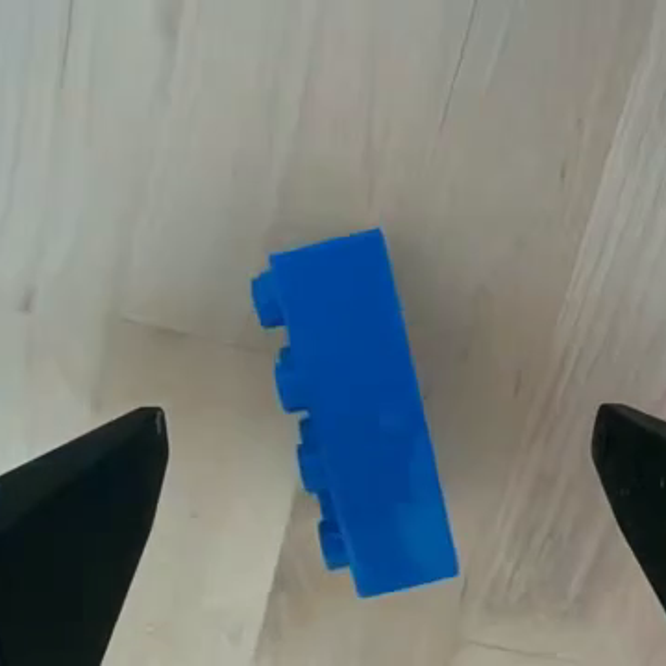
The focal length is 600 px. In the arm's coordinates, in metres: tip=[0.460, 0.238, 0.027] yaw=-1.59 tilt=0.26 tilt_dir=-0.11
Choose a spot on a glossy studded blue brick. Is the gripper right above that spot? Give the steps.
Glossy studded blue brick: at (357, 417)
Spot straight below the gripper: (380, 443)
Error right in the image ≈ -0.005 m
Error up in the image ≈ 0.006 m
Image right, in the arm's axes = (cos(yaw), sin(yaw)) = (cos(-1.59), sin(-1.59)) = (-0.019, -1.000)
Image up, in the arm's axes = (-sin(yaw), cos(yaw)) = (1.000, -0.019)
Move = error right * image right + error up * image up = -0.005 * (-0.019, -1.000) + 0.006 * (1.000, -0.019) = (0.006, 0.005) m
New position = tip + move = (0.460, 0.238) + (0.006, 0.005) = (0.466, 0.243) m
Distance to move = sqrt(0.006^2 + 0.005^2) = 0.008 m
Lined up (within 0.02 m)? 0.008 < 0.02, so yes
